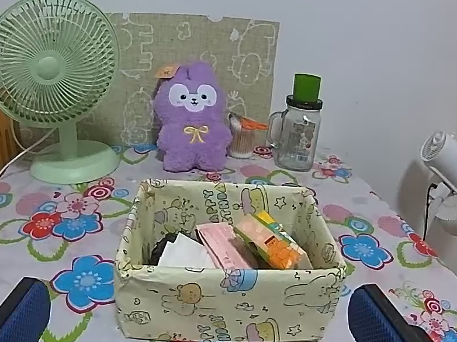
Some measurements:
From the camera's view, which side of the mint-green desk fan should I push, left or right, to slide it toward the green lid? Left.
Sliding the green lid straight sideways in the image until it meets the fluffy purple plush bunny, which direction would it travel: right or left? Left.
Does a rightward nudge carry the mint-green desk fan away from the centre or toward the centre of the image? Toward the centre.
